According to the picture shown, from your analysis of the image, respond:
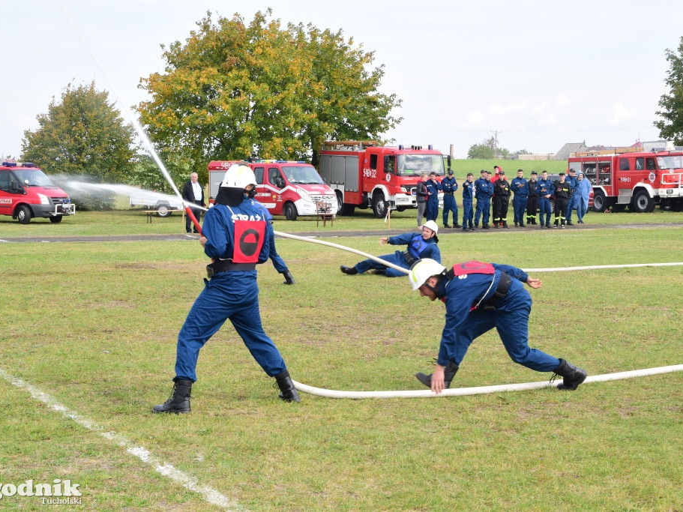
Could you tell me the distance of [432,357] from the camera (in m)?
8.25

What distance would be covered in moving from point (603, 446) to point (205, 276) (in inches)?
370

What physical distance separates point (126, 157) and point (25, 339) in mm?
36759

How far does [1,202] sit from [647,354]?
26.1 meters

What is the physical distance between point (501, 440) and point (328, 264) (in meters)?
10.3

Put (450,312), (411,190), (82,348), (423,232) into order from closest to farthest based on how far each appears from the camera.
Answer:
(450,312)
(82,348)
(423,232)
(411,190)

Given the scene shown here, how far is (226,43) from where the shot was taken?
39.0 meters

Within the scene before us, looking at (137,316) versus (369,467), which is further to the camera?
(137,316)

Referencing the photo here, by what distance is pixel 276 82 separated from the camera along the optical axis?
37964mm

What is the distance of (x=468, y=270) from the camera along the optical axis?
6.45 m

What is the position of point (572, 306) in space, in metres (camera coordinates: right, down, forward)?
(3.10, 0.67, 11.19)

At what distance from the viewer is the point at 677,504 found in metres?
4.62

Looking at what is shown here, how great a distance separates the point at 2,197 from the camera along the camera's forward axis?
29391mm

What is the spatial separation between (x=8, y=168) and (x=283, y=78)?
13.6 meters

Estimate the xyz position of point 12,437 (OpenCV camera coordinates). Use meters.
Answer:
(-2.24, 1.23, 5.62)

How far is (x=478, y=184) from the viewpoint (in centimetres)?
2542

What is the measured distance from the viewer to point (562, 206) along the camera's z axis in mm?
26642

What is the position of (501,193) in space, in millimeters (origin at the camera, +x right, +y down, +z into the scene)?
(5090, -1975, 26413)

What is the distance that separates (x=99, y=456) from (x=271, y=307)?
19.5 feet

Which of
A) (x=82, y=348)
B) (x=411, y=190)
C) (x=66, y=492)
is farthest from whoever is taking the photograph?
(x=411, y=190)

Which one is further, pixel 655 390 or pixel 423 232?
pixel 423 232

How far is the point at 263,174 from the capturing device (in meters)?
30.4

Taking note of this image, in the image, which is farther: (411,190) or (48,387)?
(411,190)
